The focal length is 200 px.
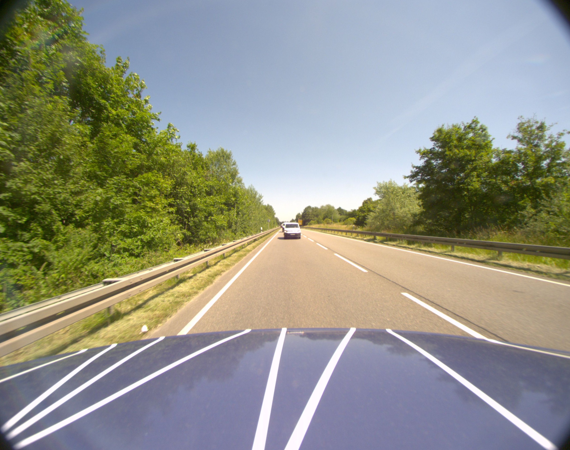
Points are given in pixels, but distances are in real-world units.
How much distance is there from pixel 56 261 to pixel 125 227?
11.2 ft

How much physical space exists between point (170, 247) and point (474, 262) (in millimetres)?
12798

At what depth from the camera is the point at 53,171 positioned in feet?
17.8

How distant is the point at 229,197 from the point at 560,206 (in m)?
22.2

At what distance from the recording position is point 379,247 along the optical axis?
1277 cm

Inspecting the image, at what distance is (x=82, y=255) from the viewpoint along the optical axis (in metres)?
5.07

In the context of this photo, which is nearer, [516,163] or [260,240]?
[516,163]

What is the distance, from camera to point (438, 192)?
1539 cm

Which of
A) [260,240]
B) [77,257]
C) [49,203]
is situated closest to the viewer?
[49,203]

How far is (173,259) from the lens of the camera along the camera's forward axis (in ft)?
31.2

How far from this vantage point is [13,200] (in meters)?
4.83

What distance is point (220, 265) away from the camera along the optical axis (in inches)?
313

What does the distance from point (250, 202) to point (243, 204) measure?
3.37ft

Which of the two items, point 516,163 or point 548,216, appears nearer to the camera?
point 548,216

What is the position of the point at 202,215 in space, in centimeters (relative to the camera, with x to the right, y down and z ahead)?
(-678, -78, 1673)

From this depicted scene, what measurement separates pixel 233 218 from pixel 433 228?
17404mm

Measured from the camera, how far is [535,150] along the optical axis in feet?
37.6

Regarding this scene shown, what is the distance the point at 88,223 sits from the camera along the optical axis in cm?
608

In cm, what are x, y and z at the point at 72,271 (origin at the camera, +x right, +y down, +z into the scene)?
(-511, 111, 486)

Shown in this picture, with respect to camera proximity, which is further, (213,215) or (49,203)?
(213,215)

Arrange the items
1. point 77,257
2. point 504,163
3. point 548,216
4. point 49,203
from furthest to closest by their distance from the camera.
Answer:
point 504,163 > point 548,216 > point 77,257 > point 49,203

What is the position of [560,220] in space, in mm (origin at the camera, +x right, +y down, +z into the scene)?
(12480, -181, 9254)

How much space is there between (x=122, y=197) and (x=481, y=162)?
19721 mm
